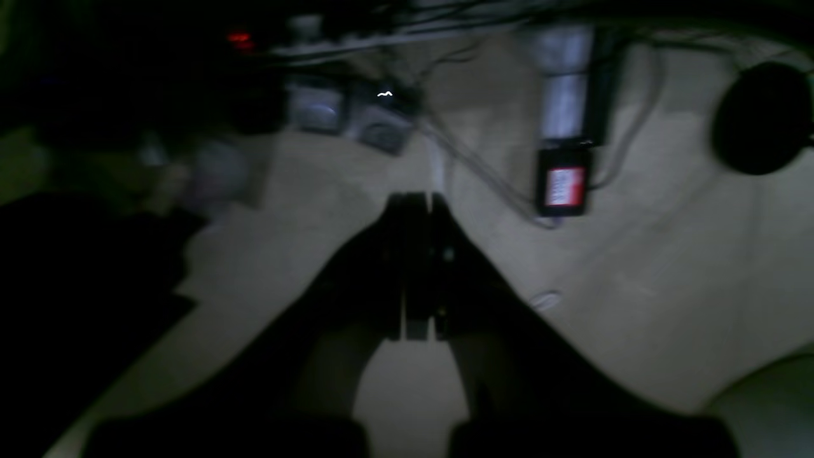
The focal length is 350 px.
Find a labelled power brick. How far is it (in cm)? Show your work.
Pixel: (562, 184)
Endpoints: (561, 216), (566, 148)
Size in pixels = √((566 - 561)² + (216 - 148)²) = 68 px
Actual size ≈ 13.1 cm
Distance from the camera = focal length · actual size / size in pixels = 350 · 13.1 / 68 = 67.4 cm
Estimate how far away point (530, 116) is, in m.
0.661
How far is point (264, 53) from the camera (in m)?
0.554
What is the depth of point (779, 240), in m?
0.747
